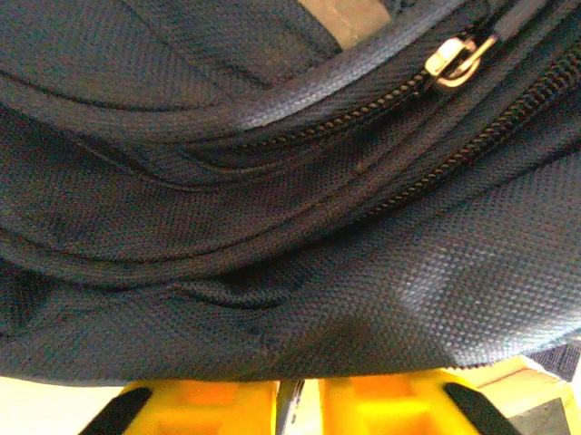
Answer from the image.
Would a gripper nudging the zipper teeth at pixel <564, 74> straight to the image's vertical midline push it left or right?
left
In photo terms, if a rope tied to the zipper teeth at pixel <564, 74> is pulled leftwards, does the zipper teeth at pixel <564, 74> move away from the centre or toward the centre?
toward the centre
